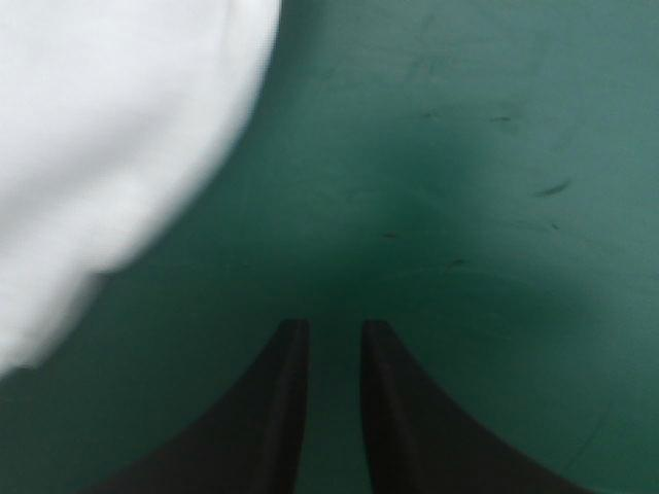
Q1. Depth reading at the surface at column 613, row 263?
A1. 13cm

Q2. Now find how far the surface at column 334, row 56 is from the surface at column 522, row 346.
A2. 9cm

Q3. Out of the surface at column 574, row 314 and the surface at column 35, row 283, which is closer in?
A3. the surface at column 574, row 314

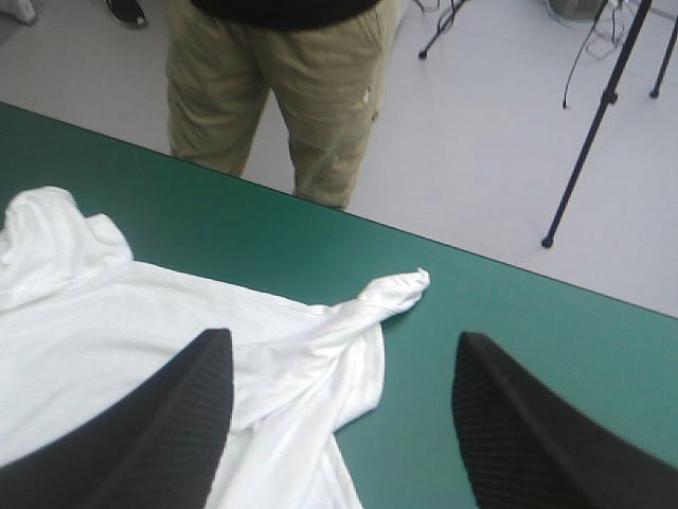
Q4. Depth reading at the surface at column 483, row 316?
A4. 56cm

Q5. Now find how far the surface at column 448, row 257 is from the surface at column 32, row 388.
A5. 44cm

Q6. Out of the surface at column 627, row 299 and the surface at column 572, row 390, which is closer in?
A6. the surface at column 572, row 390

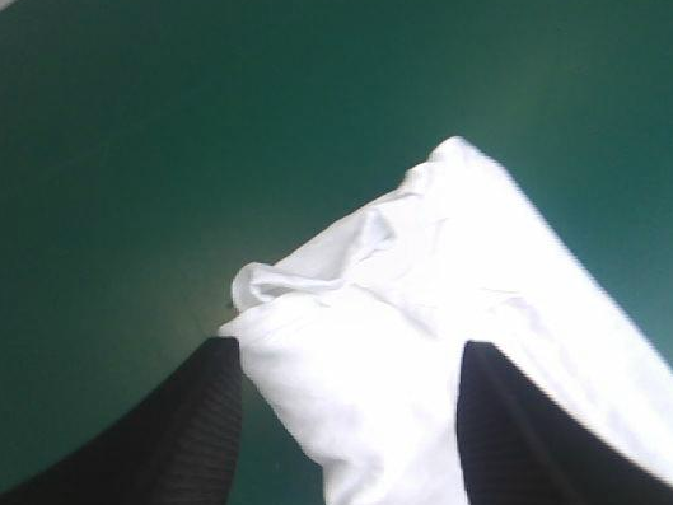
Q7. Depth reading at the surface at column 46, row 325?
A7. 41cm

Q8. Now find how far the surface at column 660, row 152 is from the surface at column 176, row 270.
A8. 29cm

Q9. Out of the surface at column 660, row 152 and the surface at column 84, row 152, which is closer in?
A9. the surface at column 660, row 152

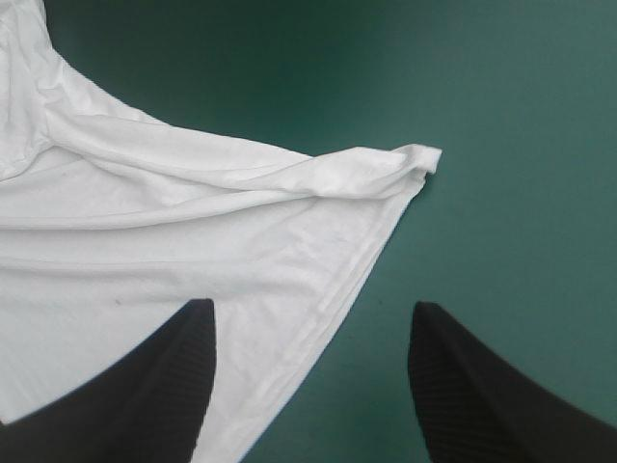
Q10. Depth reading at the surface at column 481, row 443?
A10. 8cm

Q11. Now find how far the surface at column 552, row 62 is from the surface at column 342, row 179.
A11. 23cm

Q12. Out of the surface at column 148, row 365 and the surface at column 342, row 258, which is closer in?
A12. the surface at column 148, row 365

